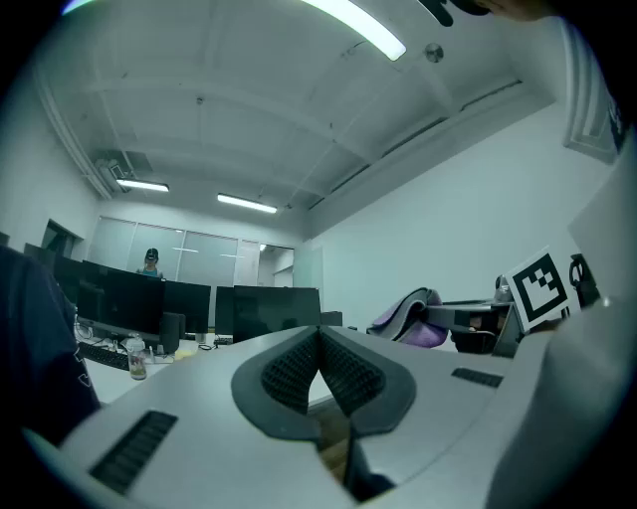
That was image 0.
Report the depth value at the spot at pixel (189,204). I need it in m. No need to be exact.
2.9 m

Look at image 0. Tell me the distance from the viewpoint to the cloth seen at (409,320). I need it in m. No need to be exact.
0.2 m

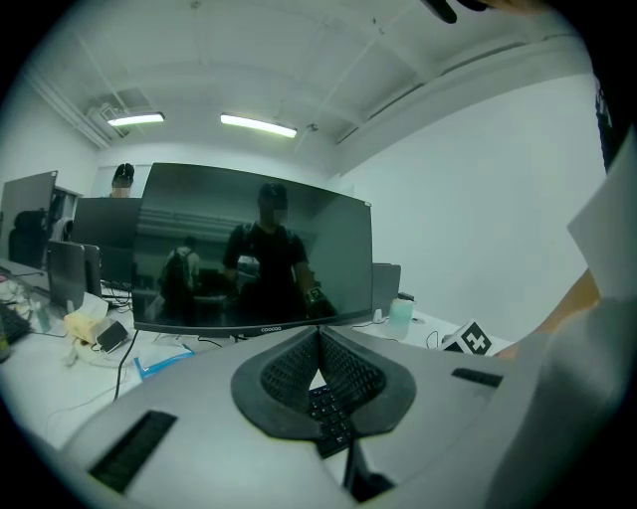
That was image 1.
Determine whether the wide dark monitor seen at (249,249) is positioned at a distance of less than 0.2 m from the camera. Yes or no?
No

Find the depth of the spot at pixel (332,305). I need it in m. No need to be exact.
0.4 m

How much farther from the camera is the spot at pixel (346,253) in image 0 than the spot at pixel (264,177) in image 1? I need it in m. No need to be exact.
2.6 m

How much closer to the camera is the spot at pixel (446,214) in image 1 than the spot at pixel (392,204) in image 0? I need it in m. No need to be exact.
1.0 m

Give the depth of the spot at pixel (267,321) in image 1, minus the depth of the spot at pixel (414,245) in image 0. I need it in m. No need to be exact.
-1.5 m

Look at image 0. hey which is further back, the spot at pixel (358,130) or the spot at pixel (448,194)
The spot at pixel (358,130)

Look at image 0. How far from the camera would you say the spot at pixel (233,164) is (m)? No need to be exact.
2.6 m

